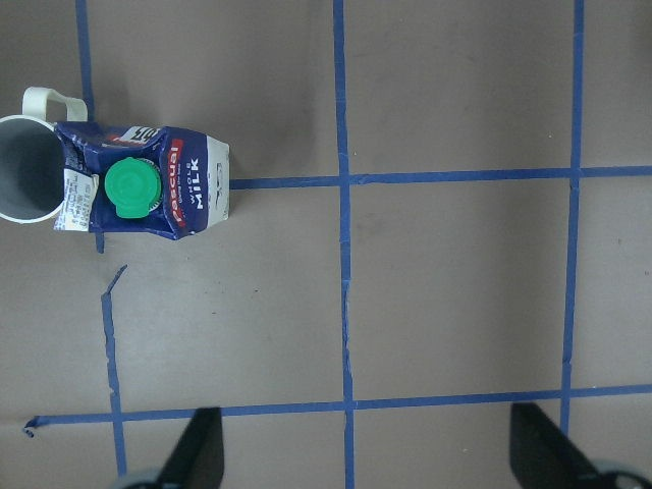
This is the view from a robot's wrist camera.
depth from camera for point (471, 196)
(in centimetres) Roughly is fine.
48 cm
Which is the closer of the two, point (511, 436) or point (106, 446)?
point (511, 436)
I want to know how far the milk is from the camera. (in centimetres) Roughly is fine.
28 cm
